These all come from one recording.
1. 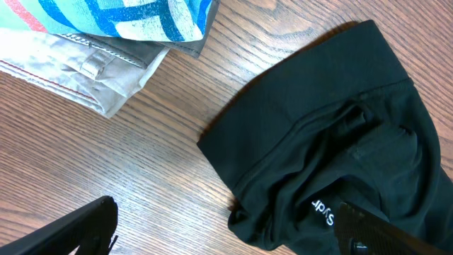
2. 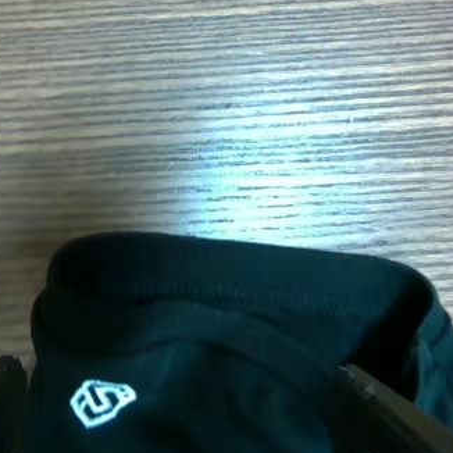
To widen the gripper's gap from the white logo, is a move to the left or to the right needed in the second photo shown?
right
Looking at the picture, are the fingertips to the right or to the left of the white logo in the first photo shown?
left
